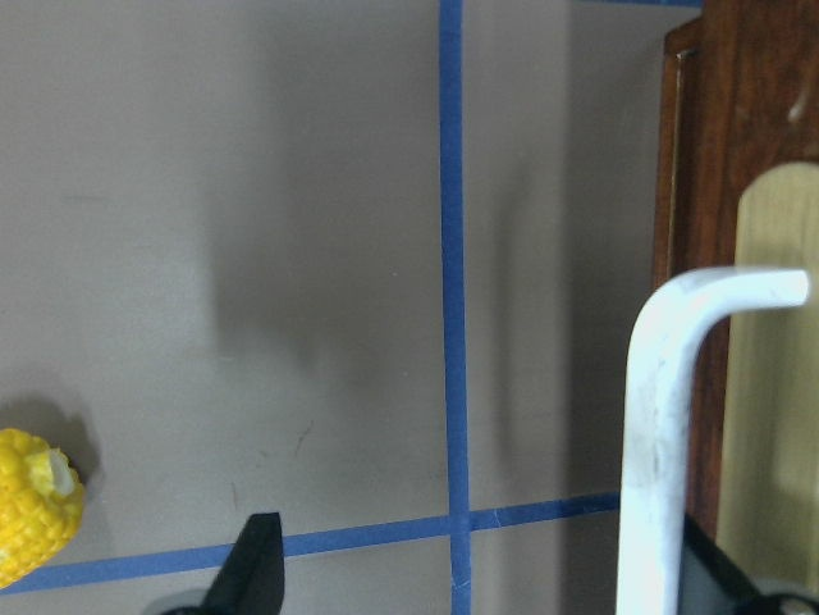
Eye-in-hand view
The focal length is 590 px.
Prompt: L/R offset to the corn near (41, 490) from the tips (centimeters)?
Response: left by 14.2

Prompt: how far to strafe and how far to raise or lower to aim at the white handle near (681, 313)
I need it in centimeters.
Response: right by 5.1, then up by 5.9

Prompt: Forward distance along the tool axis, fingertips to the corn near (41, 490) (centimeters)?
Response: 4.3

